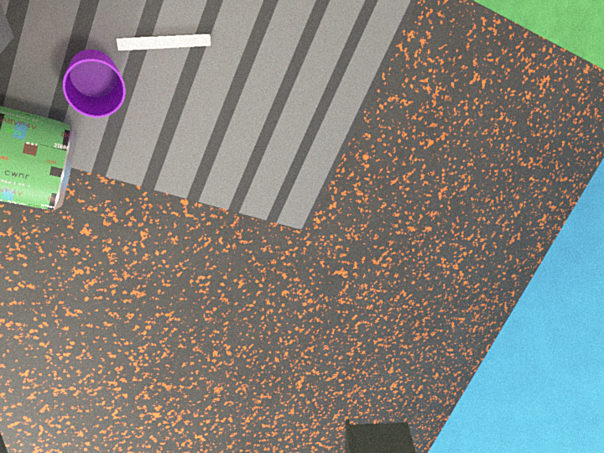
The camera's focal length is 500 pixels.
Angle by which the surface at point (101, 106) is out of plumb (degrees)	2
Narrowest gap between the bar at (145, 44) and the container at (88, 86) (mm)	8
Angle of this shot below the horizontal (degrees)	55
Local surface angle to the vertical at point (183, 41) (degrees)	90
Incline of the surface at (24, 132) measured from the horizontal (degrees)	54
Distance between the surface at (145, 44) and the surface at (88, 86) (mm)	54
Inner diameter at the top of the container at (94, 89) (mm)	37
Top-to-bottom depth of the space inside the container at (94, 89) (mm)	45
